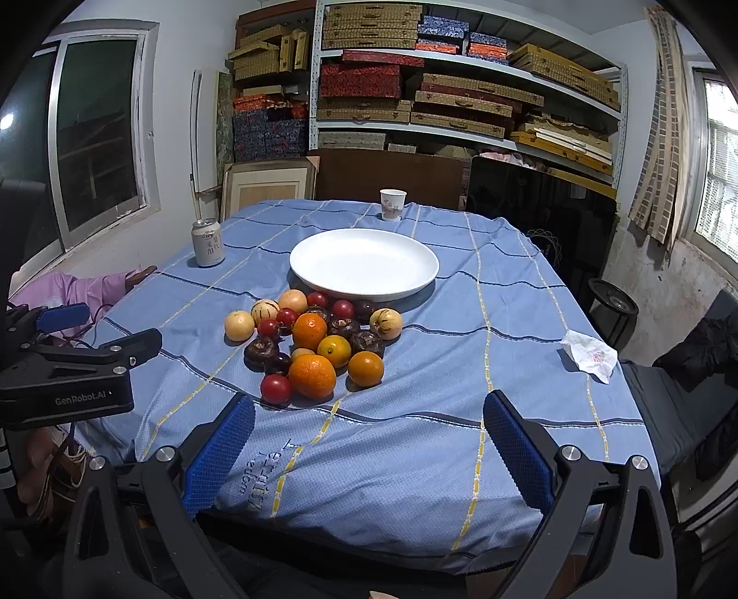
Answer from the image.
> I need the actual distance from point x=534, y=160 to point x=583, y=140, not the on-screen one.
About 0.377 meters.
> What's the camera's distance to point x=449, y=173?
About 1.399 meters.
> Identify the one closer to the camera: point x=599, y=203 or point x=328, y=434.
Point x=328, y=434.
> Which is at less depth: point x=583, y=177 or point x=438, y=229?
Point x=438, y=229.
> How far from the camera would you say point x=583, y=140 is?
About 1.082 meters.
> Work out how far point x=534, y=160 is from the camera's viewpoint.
About 1.314 meters.
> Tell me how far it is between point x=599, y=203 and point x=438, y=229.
About 1.325 meters.
